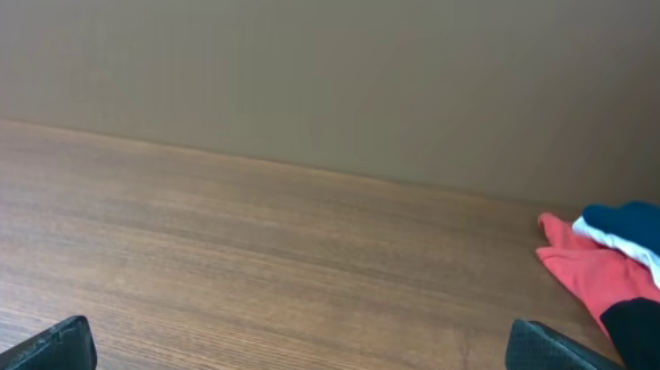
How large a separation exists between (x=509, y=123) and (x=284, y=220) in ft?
1.051

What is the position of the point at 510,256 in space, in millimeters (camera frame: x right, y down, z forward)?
(198, 79, 483)

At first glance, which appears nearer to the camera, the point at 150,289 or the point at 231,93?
the point at 150,289

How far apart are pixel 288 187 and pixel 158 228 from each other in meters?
0.182

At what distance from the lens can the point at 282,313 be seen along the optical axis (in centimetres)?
36.3

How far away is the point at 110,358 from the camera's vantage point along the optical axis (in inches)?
11.84

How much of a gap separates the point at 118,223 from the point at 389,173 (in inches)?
14.36

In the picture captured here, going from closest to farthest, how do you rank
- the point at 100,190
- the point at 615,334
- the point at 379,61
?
the point at 615,334
the point at 100,190
the point at 379,61

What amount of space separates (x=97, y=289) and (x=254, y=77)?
351mm

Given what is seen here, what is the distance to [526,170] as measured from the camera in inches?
23.51

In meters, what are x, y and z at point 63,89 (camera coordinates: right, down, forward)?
(-0.421, -0.151, 0.656)

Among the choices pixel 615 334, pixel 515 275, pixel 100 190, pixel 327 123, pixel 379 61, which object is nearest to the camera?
pixel 615 334

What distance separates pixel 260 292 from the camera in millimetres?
384

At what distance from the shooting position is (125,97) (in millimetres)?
644

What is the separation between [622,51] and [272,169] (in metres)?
0.458

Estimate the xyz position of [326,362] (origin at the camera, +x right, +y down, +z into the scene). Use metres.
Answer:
(-0.003, 0.133, 0.322)

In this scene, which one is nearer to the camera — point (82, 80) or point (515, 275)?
point (515, 275)

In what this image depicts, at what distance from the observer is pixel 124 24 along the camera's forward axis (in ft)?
1.948

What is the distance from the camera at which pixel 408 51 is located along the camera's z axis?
0.551 m

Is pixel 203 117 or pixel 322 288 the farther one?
pixel 203 117

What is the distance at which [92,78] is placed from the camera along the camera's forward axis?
0.639m

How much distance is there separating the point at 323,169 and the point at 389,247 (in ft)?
0.681

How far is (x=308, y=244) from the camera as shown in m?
0.460
